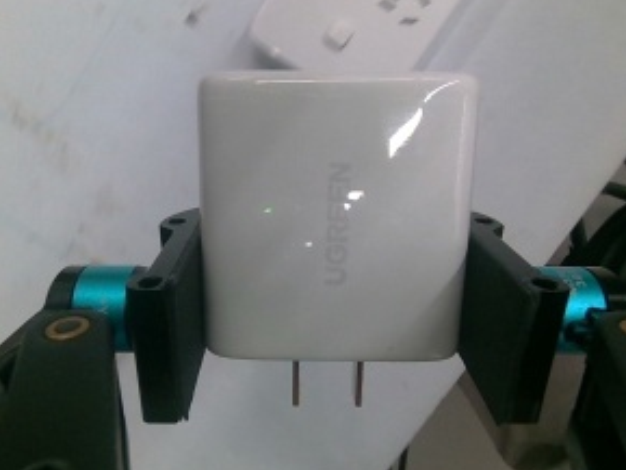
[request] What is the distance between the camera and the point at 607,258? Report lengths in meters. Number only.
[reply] 0.537
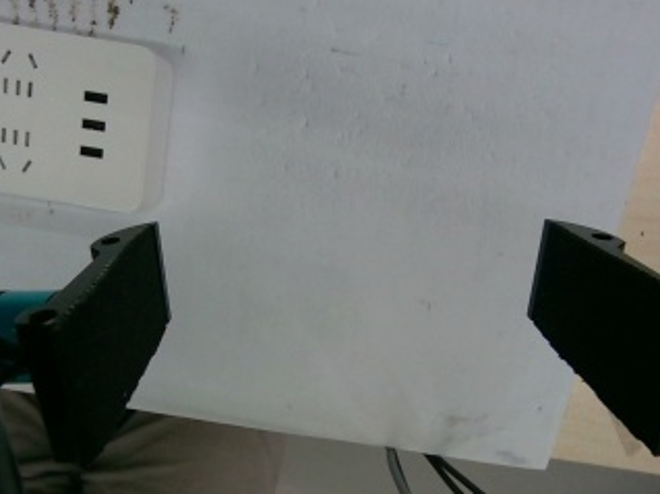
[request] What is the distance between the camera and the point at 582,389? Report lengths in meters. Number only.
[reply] 0.307
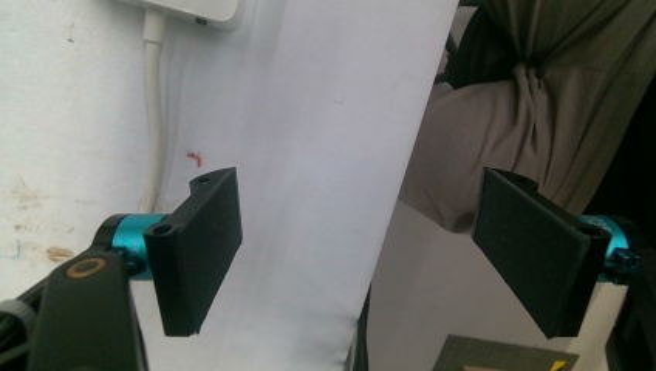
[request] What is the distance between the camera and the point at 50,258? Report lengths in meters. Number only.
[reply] 0.223
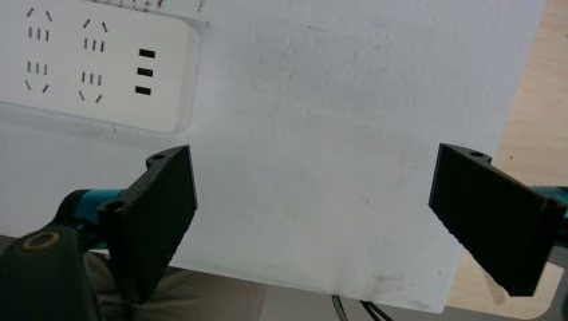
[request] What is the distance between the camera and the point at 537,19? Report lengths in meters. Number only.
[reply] 0.236
